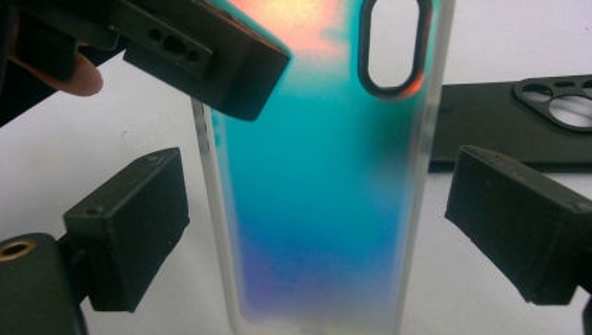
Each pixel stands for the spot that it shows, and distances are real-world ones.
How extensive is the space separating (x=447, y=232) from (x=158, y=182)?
0.532 feet

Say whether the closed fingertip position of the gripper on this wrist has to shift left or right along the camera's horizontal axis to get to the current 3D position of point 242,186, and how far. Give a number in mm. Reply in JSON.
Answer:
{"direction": "left", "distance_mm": 28}

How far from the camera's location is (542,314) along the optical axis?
146mm

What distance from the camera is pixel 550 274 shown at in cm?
6.7

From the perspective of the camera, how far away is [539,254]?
6.8cm

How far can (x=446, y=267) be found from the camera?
0.546ft

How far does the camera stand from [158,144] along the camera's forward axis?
0.901 feet

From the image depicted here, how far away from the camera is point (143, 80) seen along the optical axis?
34.2cm

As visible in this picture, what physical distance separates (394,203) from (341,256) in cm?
3.0

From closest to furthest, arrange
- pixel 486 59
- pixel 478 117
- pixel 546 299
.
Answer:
1. pixel 546 299
2. pixel 478 117
3. pixel 486 59

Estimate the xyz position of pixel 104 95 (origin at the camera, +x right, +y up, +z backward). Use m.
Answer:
(-0.215, 0.081, -0.339)

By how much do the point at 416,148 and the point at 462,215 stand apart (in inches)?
0.96

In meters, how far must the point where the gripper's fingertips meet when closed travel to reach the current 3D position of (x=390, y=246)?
0.035

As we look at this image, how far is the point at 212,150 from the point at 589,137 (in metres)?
0.222

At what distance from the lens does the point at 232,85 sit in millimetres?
81

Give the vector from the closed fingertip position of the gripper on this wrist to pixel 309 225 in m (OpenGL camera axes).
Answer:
(-0.004, -0.015, 0.000)

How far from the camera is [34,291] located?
5.0 cm

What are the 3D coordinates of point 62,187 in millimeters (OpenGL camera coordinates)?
(-206, -18, -266)

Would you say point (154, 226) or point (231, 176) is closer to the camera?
point (154, 226)

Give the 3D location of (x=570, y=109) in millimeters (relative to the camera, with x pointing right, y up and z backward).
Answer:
(186, 39, -204)

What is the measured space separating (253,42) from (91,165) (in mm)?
266

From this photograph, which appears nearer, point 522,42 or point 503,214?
point 503,214

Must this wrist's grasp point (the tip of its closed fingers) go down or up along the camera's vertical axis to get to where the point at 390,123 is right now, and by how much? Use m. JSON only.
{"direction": "up", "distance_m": 0.020}

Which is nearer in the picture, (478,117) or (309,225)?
(309,225)

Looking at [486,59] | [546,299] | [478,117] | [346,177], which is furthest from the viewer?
[486,59]

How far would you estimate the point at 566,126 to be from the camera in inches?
7.40
